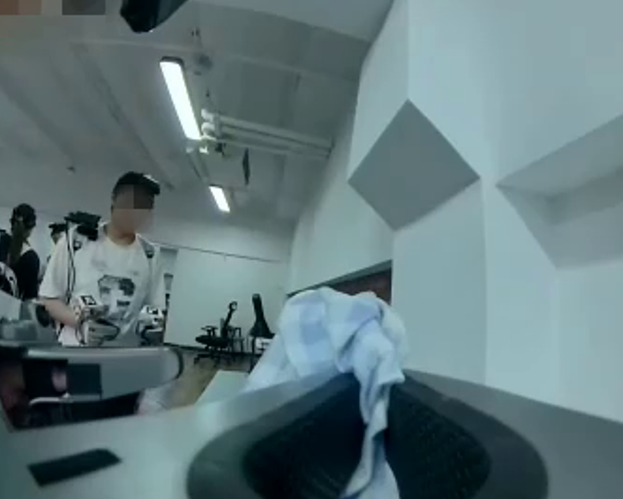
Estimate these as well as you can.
For this image, determine the depth of the point at (256, 213).
=> around 564 cm
Which one's nearer, the point at (294, 72) or the point at (260, 398)?
=> the point at (260, 398)
Give me the depth of the point at (142, 40).
=> around 198 cm
what is distance between the point at (207, 172) and the point at (294, 72)
=> around 207 cm
Not the pixel distance, the real one: how far is the point at (247, 23) from the point at (260, 398)?
=> around 245 cm
